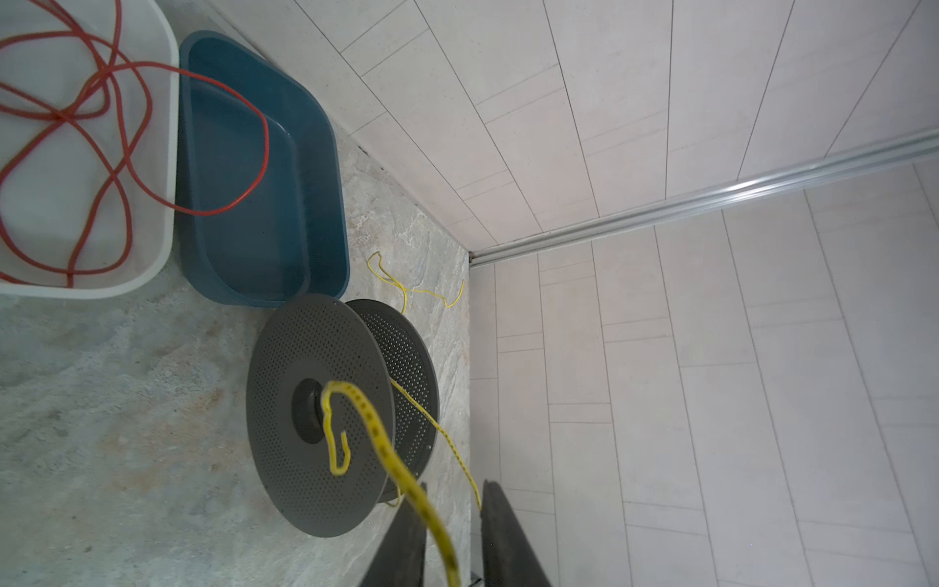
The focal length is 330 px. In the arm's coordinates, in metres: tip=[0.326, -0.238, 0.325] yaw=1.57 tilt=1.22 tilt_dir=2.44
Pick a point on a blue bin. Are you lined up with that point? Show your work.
Blue bin: at (262, 253)
Going straight down, the gripper lands at: (74, 466)
Gap right in the image ~ 0.097 m
Gap up in the image ~ 0.207 m
Image right, in the arm's axes = (cos(yaw), sin(yaw)) = (cos(1.57), sin(1.57)) = (0.001, 1.000)
Image up, in the arm's axes = (-sin(yaw), cos(yaw)) = (-1.000, 0.001)
Move = gap right * image right + gap up * image up = 0.097 * (0.001, 1.000) + 0.207 * (-1.000, 0.001) = (-0.207, 0.097) m
Target = tip + move = (0.326, -0.238) + (-0.207, 0.097) = (0.119, -0.141) m
Length of the move = sqrt((-0.207)**2 + 0.097**2) = 0.229 m
Lined up (within 0.02 m)? 0.229 >= 0.02, so no
